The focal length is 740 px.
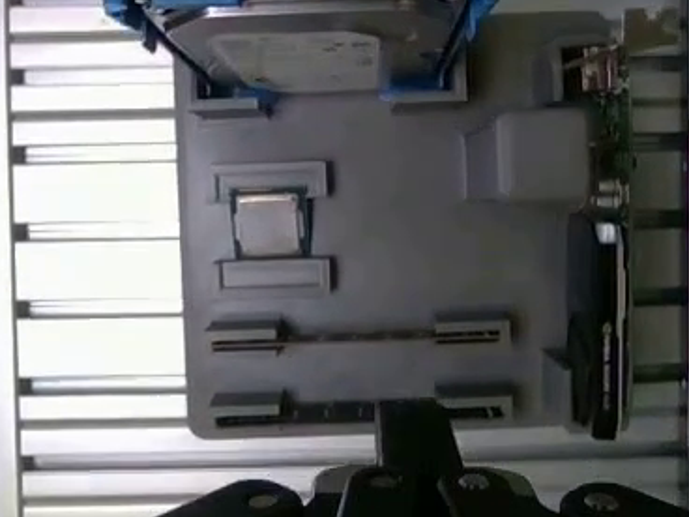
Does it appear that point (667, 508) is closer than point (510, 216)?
Yes

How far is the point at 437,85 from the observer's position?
0.332 m

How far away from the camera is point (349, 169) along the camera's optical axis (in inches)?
14.32

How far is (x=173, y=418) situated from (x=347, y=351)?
0.096 metres

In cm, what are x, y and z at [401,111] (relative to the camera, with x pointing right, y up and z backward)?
(2.8, 7.2, -36.0)

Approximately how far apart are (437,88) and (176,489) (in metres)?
0.240

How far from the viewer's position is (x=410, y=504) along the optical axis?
108 mm

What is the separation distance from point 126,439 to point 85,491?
35 millimetres

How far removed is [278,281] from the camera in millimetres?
363

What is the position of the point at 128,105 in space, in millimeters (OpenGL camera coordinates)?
(-109, 77, -371)

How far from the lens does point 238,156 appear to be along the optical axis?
0.364m

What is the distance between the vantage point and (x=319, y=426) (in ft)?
1.221

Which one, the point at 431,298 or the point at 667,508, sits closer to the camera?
the point at 667,508

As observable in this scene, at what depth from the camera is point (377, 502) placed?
108 millimetres

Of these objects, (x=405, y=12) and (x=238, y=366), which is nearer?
(x=405, y=12)

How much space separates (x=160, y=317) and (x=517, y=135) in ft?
0.732

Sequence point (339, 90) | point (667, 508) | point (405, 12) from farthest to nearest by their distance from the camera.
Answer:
1. point (339, 90)
2. point (405, 12)
3. point (667, 508)

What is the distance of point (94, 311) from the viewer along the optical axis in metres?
0.381

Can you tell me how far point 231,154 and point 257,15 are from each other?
148 mm

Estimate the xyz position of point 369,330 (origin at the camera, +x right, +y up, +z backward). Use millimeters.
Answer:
(13, -35, -371)

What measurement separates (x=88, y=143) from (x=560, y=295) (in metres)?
0.249

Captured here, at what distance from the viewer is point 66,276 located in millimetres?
380

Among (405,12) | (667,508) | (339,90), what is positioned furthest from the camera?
(339,90)
